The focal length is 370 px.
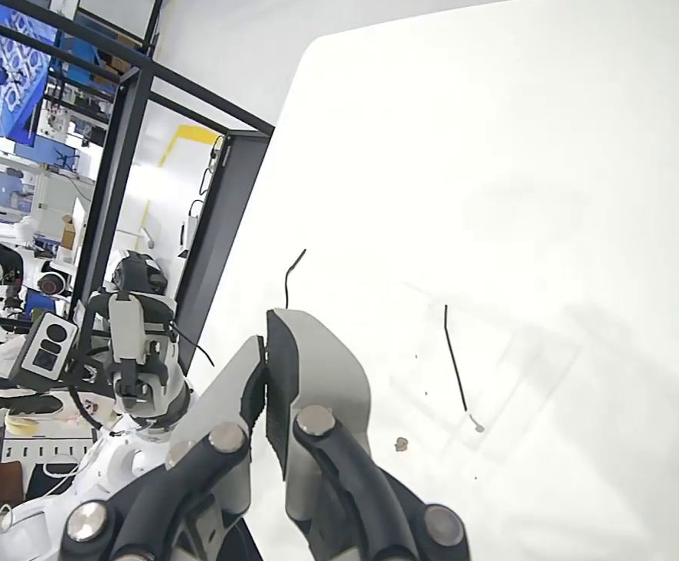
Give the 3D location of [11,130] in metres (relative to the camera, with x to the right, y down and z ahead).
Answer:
(-2.341, -1.099, 2.344)

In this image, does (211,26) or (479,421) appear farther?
(211,26)

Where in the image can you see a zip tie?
(288,277)

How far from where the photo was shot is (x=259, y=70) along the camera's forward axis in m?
1.775

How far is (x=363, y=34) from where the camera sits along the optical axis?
453 mm

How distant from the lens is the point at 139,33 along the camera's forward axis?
2.665 metres

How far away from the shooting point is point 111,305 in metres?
0.228

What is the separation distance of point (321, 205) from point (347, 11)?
1.486 m

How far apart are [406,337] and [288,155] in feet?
1.013

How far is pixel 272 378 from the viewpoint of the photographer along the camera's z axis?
105 mm

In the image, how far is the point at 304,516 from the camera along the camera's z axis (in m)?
0.086

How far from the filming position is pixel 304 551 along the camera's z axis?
35.4 centimetres

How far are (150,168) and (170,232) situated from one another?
0.814 metres

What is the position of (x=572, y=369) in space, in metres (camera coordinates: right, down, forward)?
(0.139, 0.053, 0.234)

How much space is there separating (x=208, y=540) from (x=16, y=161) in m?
4.040

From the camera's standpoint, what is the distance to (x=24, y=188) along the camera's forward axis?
2917 millimetres

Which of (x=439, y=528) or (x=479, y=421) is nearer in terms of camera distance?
(x=439, y=528)

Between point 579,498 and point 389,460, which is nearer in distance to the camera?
point 579,498
